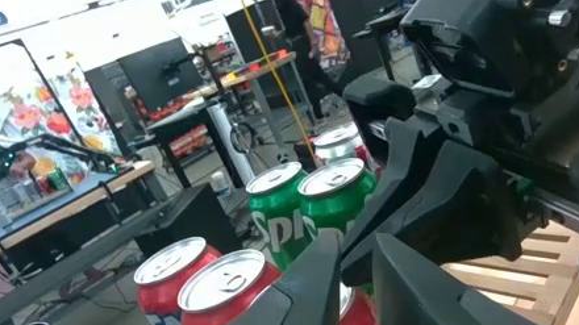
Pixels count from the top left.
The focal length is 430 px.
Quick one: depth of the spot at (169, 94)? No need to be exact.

Roughly 3.27 metres from the viewpoint.

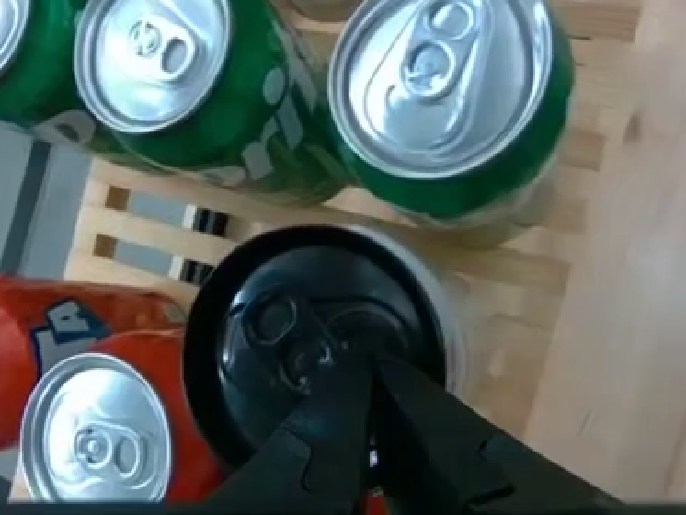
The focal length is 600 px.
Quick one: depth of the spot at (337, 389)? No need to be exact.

Roughly 0.09 metres from the viewpoint.

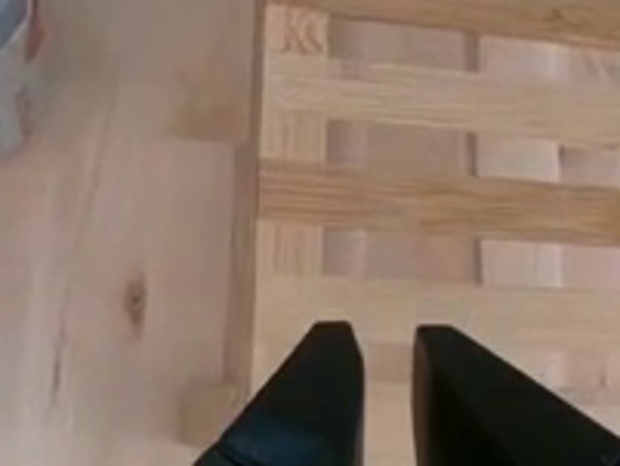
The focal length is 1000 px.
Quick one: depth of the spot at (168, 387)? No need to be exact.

Roughly 0.39 metres from the viewpoint.

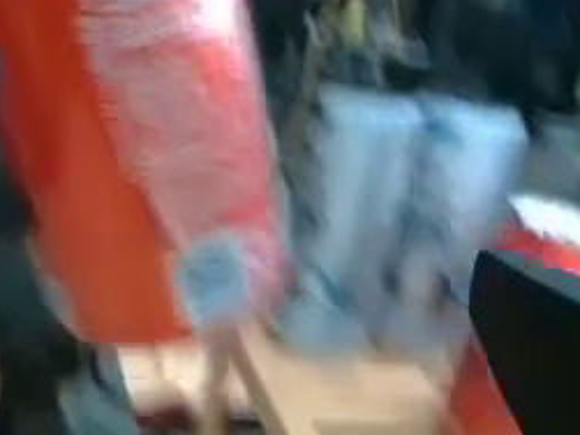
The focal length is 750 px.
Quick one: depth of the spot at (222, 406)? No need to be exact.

Roughly 0.51 metres from the viewpoint.

